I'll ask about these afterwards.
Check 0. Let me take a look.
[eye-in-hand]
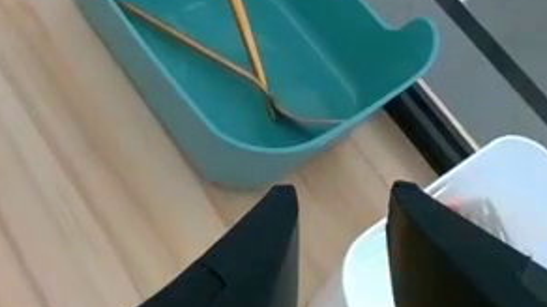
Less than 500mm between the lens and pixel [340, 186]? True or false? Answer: true
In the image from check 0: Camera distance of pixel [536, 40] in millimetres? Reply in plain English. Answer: The picture puts pixel [536, 40] at a depth of 1657mm.
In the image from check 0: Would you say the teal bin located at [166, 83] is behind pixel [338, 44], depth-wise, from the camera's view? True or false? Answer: false
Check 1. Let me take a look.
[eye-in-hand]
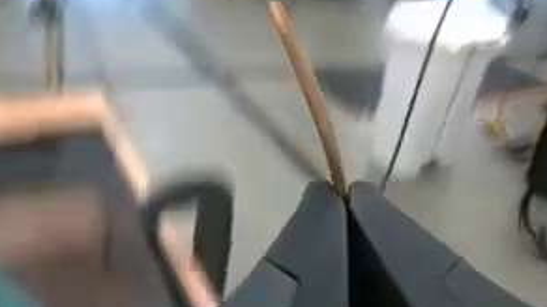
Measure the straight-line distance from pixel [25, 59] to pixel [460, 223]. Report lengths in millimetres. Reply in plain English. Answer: Measured in 3D, the distance from pixel [25, 59] to pixel [460, 223] is 2008mm.
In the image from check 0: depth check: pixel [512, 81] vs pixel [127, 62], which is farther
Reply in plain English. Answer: Given pixel [512, 81] and pixel [127, 62], the farther one from the lens is pixel [512, 81].
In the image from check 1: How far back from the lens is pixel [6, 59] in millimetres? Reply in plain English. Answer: The depth of pixel [6, 59] is 2730mm.
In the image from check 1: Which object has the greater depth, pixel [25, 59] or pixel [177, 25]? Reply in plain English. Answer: Of pixel [25, 59] and pixel [177, 25], the one sitting further away is pixel [177, 25].
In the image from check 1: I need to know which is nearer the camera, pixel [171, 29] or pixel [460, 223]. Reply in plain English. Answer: Of pixel [171, 29] and pixel [460, 223], the shallower in depth is pixel [460, 223].
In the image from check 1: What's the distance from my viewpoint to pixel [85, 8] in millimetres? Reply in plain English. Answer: Pixel [85, 8] has a depth from the camera of 3526mm.
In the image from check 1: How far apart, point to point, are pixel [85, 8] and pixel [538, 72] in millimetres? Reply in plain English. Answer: The real-world distance between pixel [85, 8] and pixel [538, 72] is approximately 2699mm.
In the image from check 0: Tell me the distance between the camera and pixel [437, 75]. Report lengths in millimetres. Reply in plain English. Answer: As far as I can tell, pixel [437, 75] is 1506mm from the camera.
